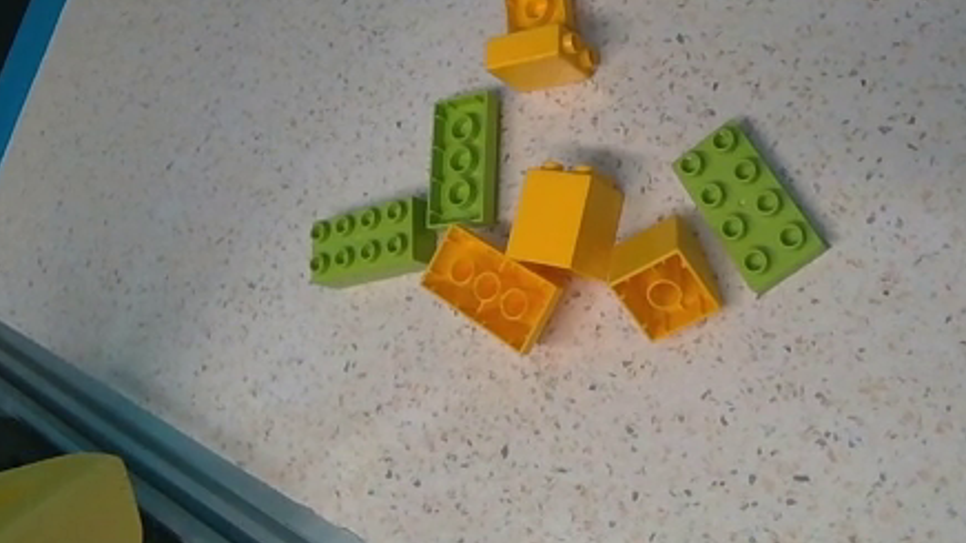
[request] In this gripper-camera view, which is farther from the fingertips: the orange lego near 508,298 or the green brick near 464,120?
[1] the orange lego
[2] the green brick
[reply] 2
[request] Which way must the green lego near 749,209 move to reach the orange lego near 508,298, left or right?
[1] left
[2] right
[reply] 1
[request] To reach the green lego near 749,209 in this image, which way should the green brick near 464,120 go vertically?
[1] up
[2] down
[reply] 2
